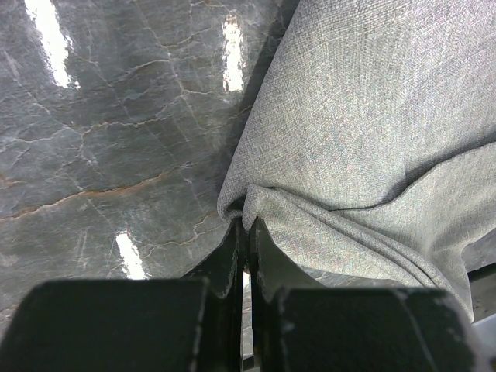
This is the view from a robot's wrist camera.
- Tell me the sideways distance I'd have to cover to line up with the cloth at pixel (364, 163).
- right 6.5 cm
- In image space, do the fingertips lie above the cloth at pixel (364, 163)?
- no
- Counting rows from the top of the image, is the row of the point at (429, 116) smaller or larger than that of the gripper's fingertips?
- smaller
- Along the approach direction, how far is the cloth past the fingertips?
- ~3.8 cm
